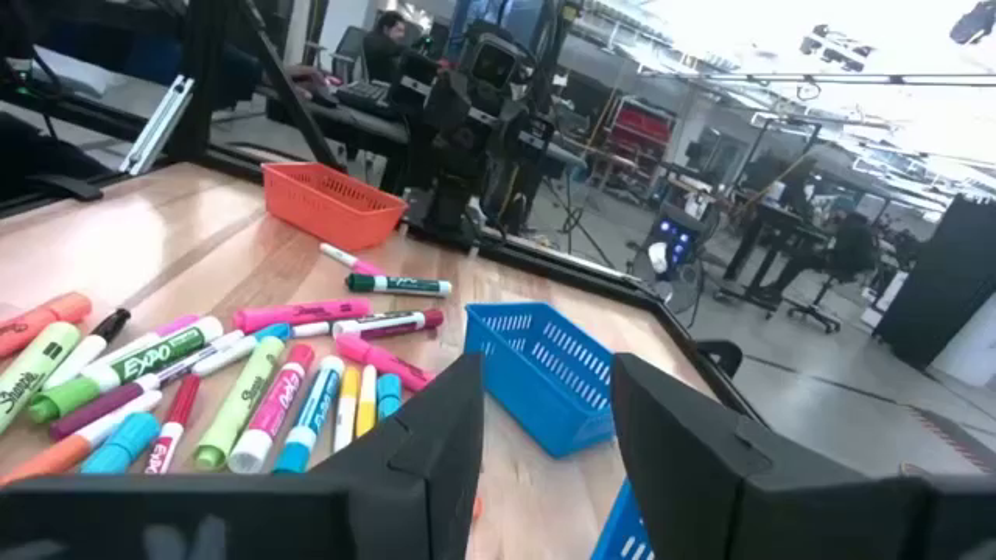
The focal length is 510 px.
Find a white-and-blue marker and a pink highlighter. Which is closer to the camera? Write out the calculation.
White-and-blue marker: at (291, 461), depth ≈ 27.6 cm
Pink highlighter: at (254, 318), depth ≈ 38.8 cm
Compare the depths: 27.6 < 38.8
Answer: white-and-blue marker
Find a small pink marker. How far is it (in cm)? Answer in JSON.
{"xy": [361, 266], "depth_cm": 56.3}
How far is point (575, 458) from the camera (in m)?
0.397
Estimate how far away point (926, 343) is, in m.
4.527
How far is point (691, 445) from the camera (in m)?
0.070
